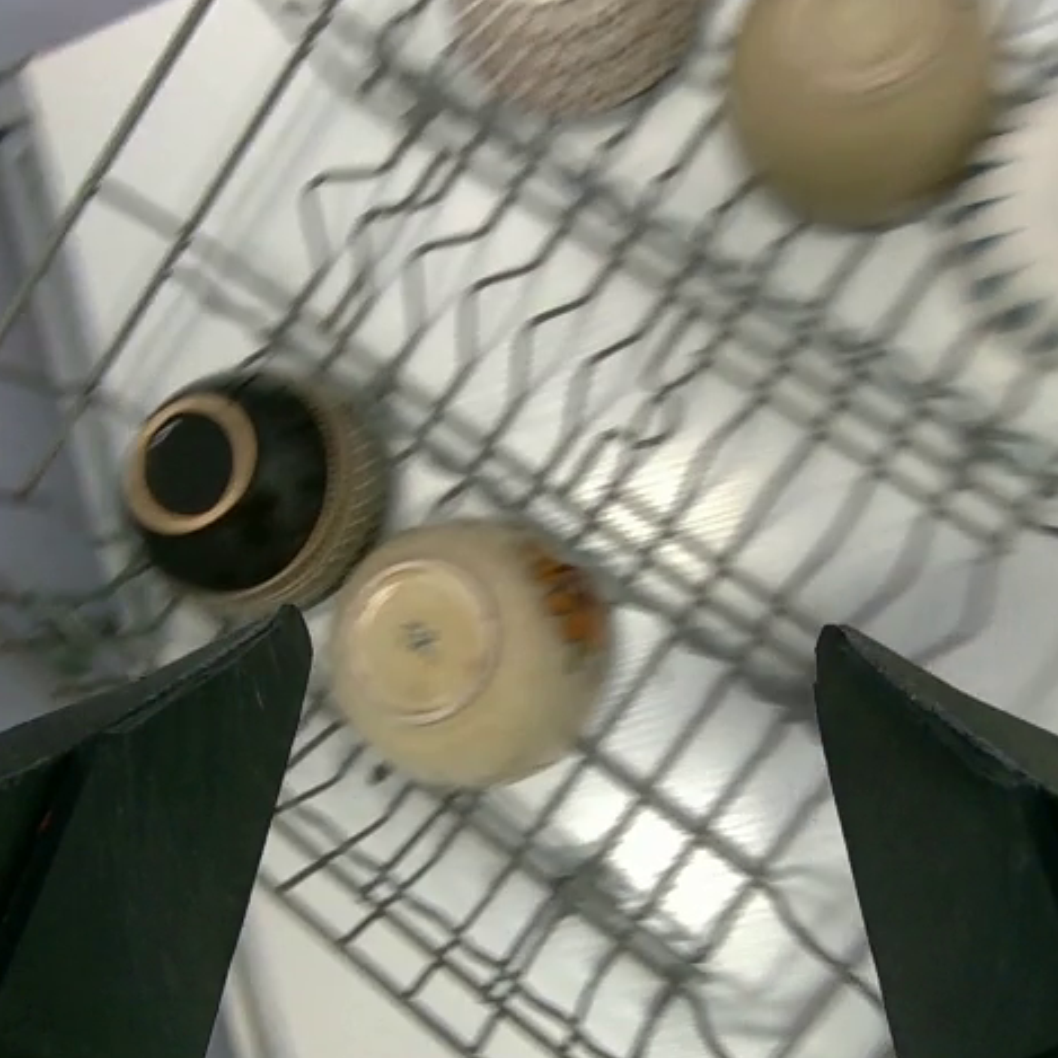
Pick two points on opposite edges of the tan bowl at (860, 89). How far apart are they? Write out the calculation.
Real size ≈ 9.7 cm
Opposite edges: (729, 108), (991, 108)
Apparent size = 991 - 729 = 262 px
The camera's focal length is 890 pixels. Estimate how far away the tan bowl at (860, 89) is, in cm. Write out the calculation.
Depth = focal length · real size / apparent size = 890 · 9.7 / 262 = 33.0 cm
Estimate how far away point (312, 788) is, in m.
0.410
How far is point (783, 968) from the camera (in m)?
0.371
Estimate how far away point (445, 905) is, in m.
0.396
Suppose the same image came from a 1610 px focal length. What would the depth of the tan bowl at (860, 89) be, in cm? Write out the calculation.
Depth = focal length · real size / apparent size = 1610 · 9.7 / 262 = 59.6 cm
